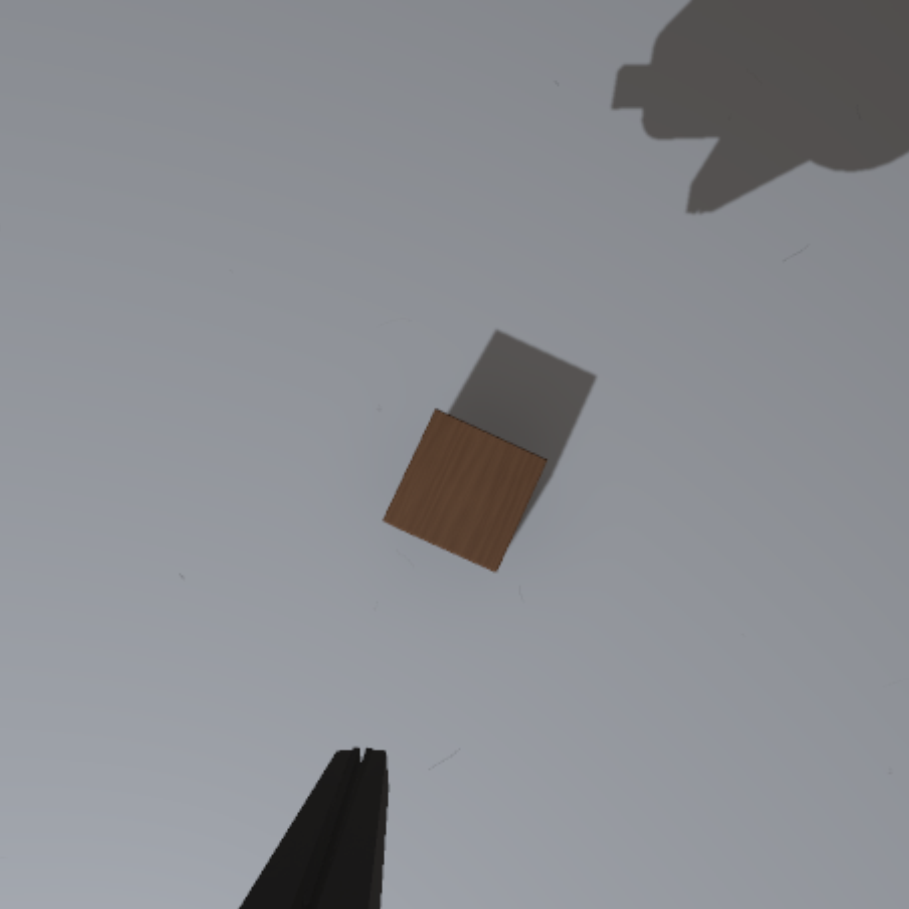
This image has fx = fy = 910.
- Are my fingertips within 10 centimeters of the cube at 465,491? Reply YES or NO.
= NO
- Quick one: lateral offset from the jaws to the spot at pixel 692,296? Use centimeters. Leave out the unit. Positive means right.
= +8.8
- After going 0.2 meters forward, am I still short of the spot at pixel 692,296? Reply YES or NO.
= YES
